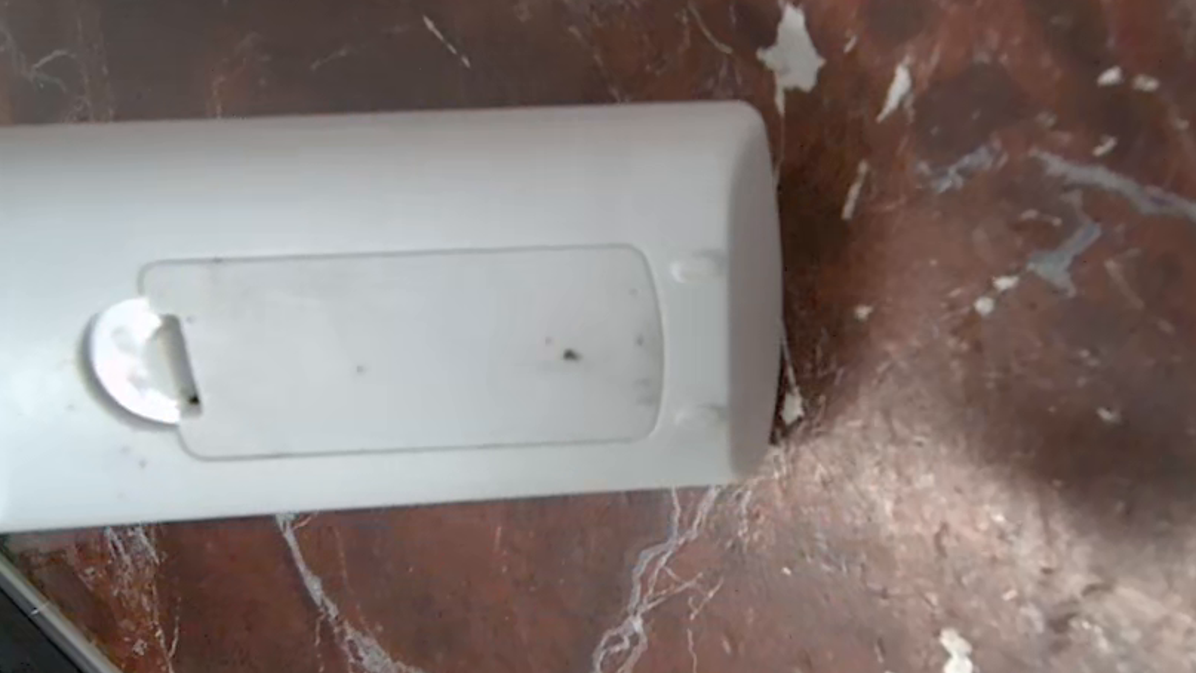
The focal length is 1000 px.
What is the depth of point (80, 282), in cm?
11.6
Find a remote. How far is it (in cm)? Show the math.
Location: (276, 316)
Opposite edges: (56, 126), (74, 526)
Size in pixels = √((74 − 56)² + (526 − 126)²) = 400 px
True size ≈ 4.7 cm
Depth = focal length × true size ÷ size in pixels = 1000 × 4.7 ÷ 400 = 11.8 cm
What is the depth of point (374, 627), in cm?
23.2
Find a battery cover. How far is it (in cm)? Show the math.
Location: (396, 353)
Opposite edges: (186, 361), (665, 342)
Size in pixels = √((665 − 186)² + (361 − 342)²) = 479 px
True size ≈ 5.7 cm
Depth = focal length × true size ÷ size in pixels = 1000 × 5.7 ÷ 479 = 11.9 cm
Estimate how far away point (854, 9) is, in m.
0.129
